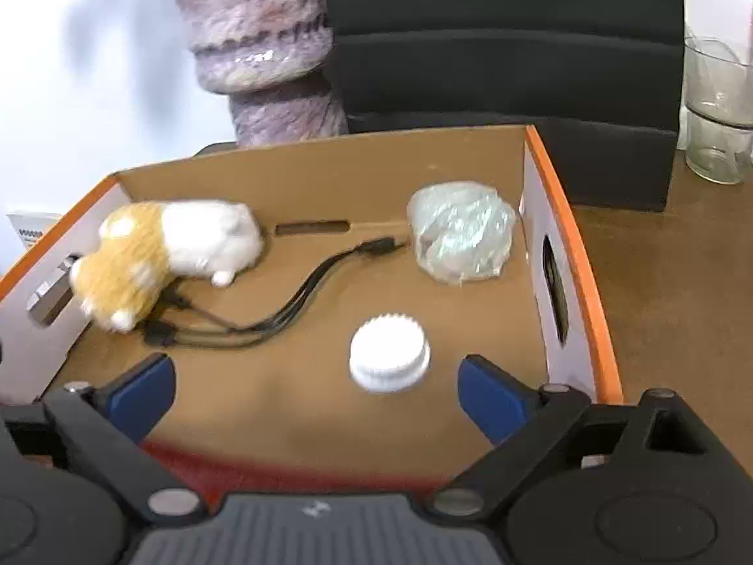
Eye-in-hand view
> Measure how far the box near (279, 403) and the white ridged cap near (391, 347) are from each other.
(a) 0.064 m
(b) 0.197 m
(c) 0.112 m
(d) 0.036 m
a
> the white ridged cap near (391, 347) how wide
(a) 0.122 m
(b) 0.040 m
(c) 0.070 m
b
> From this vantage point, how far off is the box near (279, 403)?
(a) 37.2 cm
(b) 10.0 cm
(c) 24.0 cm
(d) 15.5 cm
c
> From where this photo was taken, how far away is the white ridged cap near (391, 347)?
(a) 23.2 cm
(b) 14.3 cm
a
